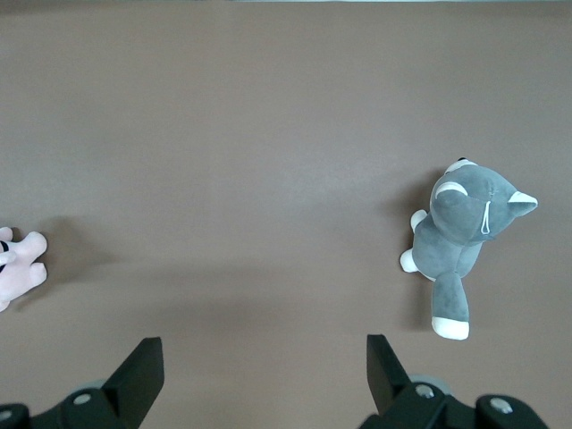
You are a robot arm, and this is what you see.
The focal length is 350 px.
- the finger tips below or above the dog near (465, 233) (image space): below
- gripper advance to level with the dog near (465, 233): 13.0 inches
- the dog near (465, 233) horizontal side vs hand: right
